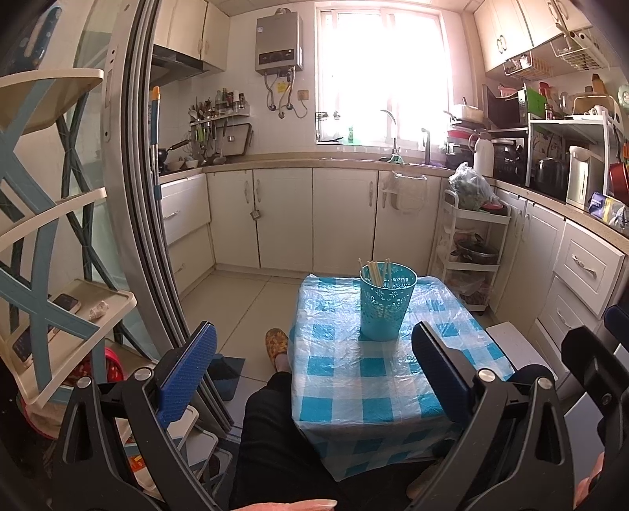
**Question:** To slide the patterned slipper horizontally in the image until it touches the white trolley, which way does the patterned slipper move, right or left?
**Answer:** right

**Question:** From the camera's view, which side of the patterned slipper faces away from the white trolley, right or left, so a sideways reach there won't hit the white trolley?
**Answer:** left

